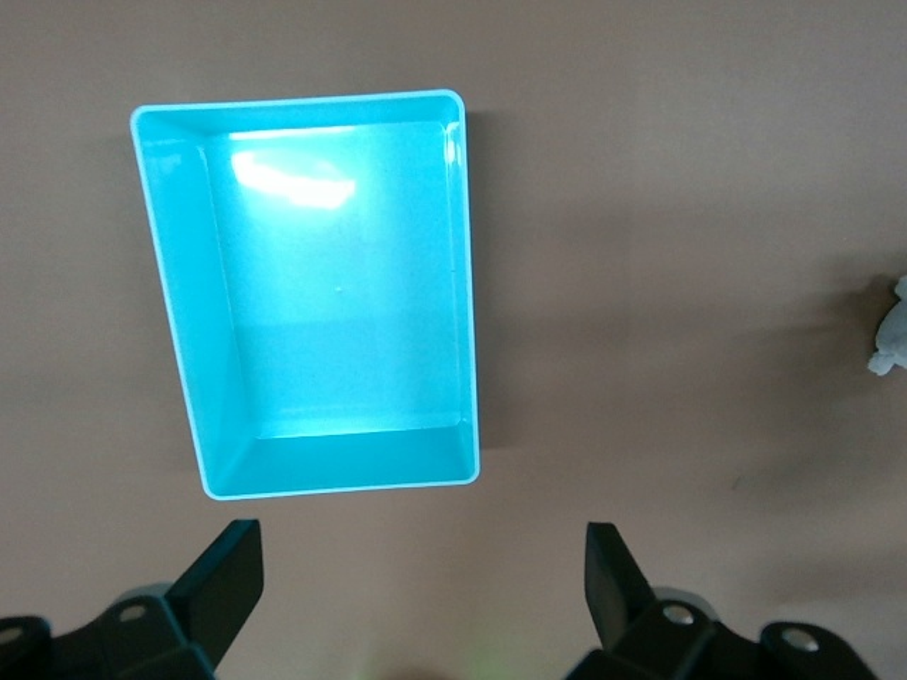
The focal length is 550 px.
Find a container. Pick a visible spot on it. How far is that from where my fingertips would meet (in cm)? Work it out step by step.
Where the fingertips would meet: at (423, 553), depth ≈ 16.4 cm
Container: at (333, 284), depth ≈ 53.1 cm
Ahead = object depth - fingertip depth = 53.1 - 16.4 = 36.7 cm
Right of the fingertips ≈ -11.0 cm
Down from the fingertips ≈ -12.2 cm
Distance = sqrt(ahead^2 + right^2 + down^2) = sqrt(36.7^2 + (-11.0)^2 + (-12.2)^2) = 40.2 cm
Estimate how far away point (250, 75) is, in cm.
47.6
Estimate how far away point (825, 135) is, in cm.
51.6
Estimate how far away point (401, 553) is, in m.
0.619
